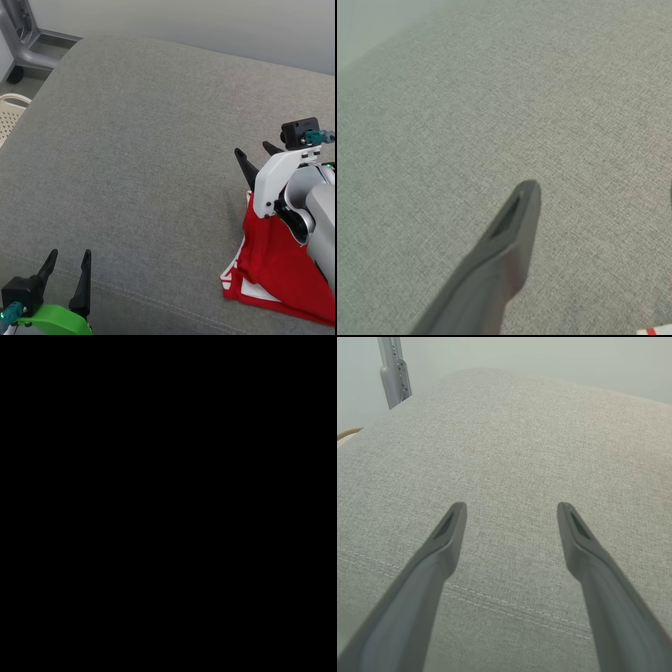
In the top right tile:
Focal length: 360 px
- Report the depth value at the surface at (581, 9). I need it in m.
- 0.336m or so.
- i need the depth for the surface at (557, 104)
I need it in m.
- 0.267m.
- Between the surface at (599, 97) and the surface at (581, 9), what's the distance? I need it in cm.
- Straight line: 13.0cm.
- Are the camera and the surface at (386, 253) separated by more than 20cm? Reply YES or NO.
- YES
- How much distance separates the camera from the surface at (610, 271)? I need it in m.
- The depth is 0.184m.
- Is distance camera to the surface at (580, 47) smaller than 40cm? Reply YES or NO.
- YES
